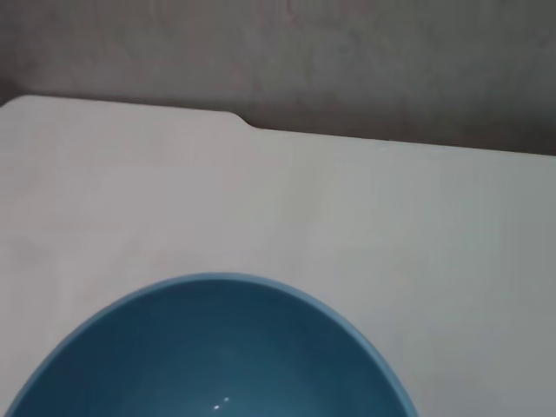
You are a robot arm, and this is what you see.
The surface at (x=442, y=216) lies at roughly 408 mm from the camera.
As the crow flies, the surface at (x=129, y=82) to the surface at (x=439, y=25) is 406 mm.
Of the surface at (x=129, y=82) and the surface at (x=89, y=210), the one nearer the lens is the surface at (x=89, y=210).
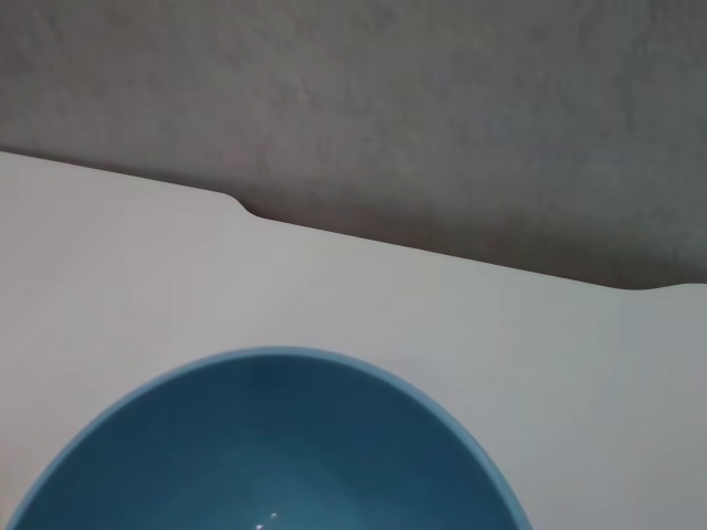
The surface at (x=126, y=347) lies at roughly 487 mm from the camera.
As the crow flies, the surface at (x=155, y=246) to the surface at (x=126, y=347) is 123 mm.
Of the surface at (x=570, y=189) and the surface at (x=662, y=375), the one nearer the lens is the surface at (x=662, y=375).
